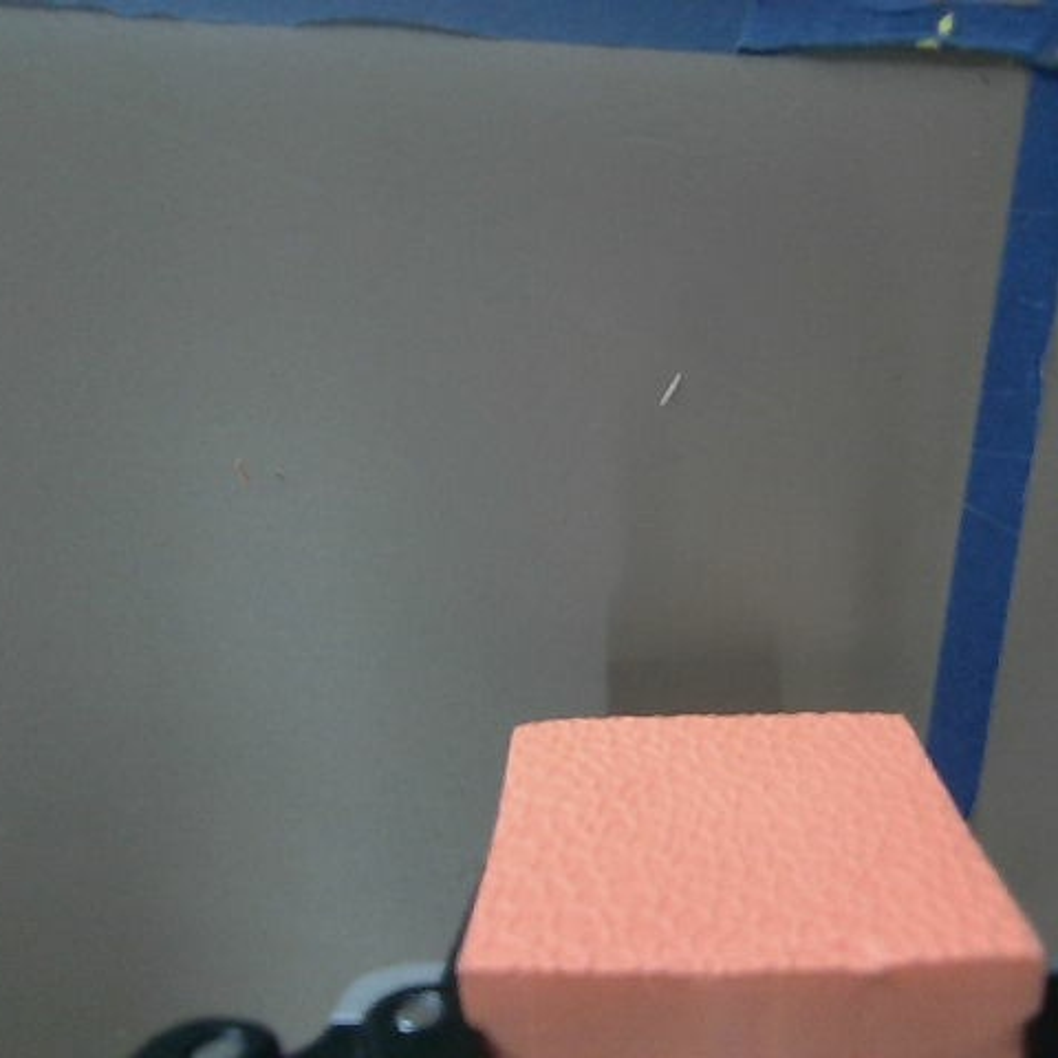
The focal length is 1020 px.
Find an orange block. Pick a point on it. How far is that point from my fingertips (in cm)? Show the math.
Where the fingertips would meet: pixel (717, 901), depth ≈ 16.0 cm
Orange block: pixel (713, 887), depth ≈ 11.3 cm
Forward = object depth - fingertip depth = 11.3 - 16.0 = -4.7 cm
Right of the fingertips ≈ -0.4 cm
Down from the fingertips ≈ -1.8 cm
Straight-line distance = sqrt(forward^2 + right^2 + down^2) = sqrt((-4.7)^2 + (-0.4)^2 + (-1.8)^2) = 5.0 cm
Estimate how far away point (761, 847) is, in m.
0.120
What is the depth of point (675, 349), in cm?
17.0
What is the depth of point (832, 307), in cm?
16.7
